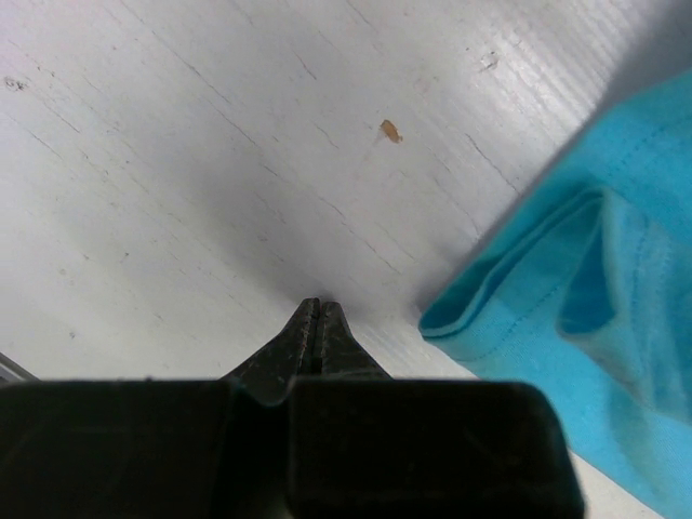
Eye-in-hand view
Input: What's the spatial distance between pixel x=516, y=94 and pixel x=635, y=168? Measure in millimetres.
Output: 34 millimetres
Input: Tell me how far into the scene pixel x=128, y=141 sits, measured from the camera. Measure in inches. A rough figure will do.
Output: 5 inches
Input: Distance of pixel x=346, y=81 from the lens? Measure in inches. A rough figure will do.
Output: 4 inches
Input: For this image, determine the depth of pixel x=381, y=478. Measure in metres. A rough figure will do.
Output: 0.03 metres
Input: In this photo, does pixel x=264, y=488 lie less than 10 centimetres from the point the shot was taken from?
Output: yes
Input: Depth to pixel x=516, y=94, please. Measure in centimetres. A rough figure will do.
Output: 11 centimetres
